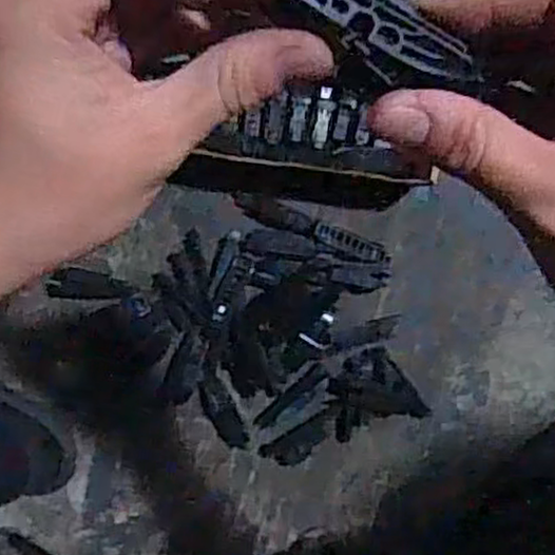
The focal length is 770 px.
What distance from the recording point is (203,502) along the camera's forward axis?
0.768m

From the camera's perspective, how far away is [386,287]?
74.7cm

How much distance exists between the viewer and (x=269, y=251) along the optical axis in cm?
73.3

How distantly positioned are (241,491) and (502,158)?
2.012ft

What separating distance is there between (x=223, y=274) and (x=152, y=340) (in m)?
0.095

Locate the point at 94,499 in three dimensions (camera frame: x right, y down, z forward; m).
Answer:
(-0.181, 0.220, 0.764)

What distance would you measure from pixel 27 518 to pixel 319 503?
11.31 inches

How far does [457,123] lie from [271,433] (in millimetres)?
585

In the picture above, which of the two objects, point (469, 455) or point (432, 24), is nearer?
point (432, 24)

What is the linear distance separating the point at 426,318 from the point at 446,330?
24mm

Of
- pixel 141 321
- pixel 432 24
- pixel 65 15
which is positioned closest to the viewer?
pixel 65 15

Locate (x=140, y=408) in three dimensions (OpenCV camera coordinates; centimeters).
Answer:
(-13.4, 12.9, 75.8)

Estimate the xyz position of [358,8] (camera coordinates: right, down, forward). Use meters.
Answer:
(0.023, -0.076, 0.222)

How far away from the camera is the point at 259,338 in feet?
2.451

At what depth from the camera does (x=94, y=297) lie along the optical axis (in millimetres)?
746

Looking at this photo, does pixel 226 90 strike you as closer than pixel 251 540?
Yes

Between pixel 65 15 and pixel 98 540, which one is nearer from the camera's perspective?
pixel 65 15

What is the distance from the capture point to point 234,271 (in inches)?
28.96

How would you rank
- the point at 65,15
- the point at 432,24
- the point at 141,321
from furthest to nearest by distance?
the point at 141,321, the point at 432,24, the point at 65,15

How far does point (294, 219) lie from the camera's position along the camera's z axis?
729 mm

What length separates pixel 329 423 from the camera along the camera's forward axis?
76.5cm

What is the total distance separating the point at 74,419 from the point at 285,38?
0.608 metres

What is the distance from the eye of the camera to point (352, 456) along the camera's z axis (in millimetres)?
773
